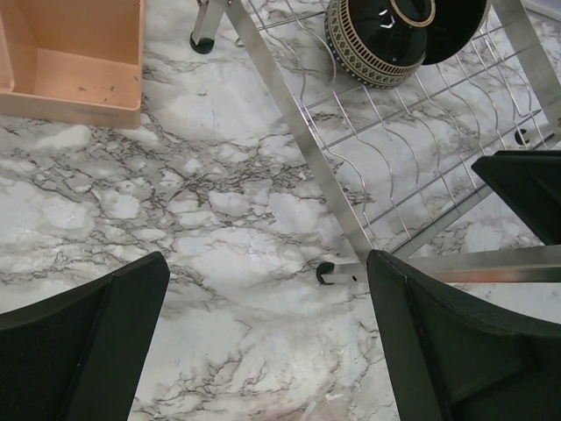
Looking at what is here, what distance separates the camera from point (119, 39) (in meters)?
0.27

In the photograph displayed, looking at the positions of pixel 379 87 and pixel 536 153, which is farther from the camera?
pixel 379 87

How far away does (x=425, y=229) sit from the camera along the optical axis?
0.39 m

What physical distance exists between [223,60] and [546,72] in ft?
1.34

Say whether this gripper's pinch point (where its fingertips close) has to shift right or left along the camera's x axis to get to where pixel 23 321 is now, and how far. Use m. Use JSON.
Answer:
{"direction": "left", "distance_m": 0.050}

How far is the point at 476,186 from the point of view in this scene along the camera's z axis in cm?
45.4

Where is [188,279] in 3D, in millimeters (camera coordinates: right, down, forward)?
(-84, 57, 303)

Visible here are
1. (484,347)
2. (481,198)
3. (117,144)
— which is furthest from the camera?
(481,198)

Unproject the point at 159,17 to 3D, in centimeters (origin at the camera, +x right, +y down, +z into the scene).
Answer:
(-12.0, -18.9, 32.6)

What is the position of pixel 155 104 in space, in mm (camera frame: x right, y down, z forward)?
(-118, -101, 314)

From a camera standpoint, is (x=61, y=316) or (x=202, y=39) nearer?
(x=61, y=316)

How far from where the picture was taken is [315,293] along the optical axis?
346 millimetres

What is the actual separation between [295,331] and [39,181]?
257 mm

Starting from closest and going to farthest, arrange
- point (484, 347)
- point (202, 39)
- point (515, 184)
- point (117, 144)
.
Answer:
1. point (484, 347)
2. point (515, 184)
3. point (117, 144)
4. point (202, 39)

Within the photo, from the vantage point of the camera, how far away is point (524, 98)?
521 millimetres

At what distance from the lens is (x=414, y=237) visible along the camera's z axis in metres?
0.40

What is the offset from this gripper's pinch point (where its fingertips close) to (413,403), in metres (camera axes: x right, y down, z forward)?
(0.046, 0.037, -0.048)

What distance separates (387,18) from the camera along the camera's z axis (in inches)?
11.68

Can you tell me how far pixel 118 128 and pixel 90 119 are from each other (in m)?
0.02

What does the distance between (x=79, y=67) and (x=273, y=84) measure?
170 millimetres

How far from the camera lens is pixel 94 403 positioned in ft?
0.30

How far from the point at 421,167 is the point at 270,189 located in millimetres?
202

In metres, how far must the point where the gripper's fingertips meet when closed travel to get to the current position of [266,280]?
0.18

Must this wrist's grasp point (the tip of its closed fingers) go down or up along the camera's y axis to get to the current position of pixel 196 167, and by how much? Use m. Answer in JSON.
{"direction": "up", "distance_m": 0.063}

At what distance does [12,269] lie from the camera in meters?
0.26

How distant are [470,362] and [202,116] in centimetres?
31.0

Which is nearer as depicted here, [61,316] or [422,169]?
[61,316]
